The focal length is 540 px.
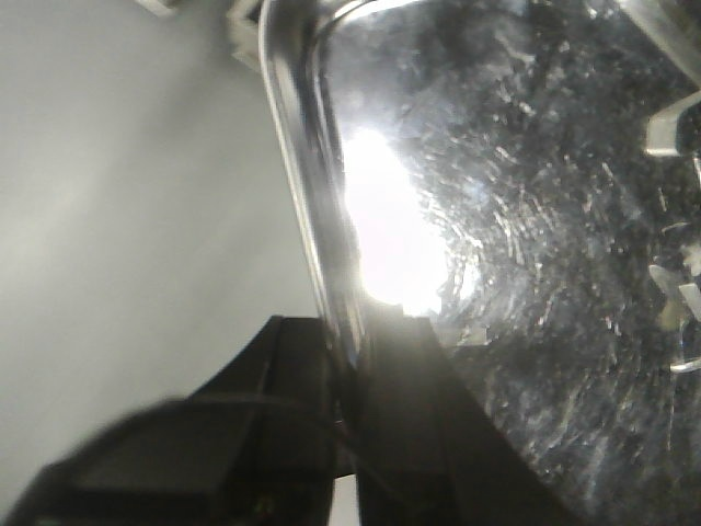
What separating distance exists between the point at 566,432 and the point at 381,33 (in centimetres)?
13.3

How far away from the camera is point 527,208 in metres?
0.163

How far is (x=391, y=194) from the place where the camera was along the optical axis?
15.4 centimetres

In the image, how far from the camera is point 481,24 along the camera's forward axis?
0.155 metres

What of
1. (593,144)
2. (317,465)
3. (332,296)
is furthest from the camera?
(593,144)

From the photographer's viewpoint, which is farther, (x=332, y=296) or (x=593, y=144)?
(x=593, y=144)

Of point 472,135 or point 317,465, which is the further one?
point 472,135

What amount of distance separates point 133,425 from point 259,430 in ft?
0.058

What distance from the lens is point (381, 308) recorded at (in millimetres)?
133

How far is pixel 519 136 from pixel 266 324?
0.098 m

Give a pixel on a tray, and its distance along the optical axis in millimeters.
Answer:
(526, 218), 163 millimeters

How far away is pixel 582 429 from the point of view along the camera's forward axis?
169 millimetres

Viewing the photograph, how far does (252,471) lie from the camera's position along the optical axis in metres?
0.076

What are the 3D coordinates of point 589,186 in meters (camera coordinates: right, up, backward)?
(0.078, 0.016, -0.167)

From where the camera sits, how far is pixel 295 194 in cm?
13.5

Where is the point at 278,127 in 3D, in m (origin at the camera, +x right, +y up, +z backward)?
(-0.015, 0.029, -0.140)

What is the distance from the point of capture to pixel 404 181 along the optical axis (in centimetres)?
15.6

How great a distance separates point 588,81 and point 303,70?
86mm
